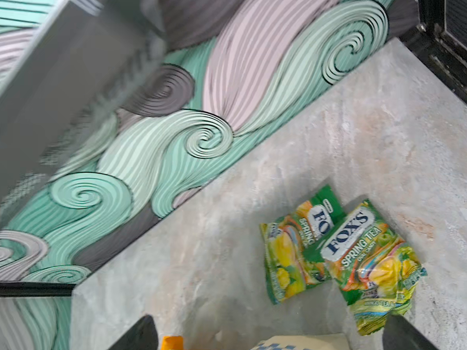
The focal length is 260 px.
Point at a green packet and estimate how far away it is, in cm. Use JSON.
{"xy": [374, 266], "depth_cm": 36.7}
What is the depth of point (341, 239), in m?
0.396
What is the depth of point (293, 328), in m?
0.446
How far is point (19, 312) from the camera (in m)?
0.764
